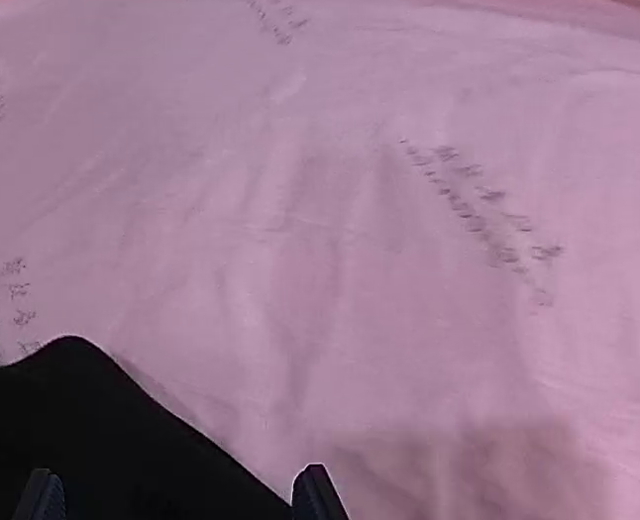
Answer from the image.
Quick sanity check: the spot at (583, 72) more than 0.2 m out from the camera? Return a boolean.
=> True
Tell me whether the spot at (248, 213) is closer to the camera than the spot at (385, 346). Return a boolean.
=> False
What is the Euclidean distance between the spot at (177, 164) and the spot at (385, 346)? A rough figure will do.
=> 0.15 m.
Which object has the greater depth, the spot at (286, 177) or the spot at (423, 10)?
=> The spot at (423, 10).
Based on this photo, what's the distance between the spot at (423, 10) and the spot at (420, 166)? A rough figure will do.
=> 0.16 m.
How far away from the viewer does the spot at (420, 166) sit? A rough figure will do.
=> 0.27 m.
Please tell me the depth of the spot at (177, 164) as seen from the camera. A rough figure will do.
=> 0.30 m.
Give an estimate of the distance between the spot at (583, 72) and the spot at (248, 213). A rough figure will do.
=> 0.20 m.
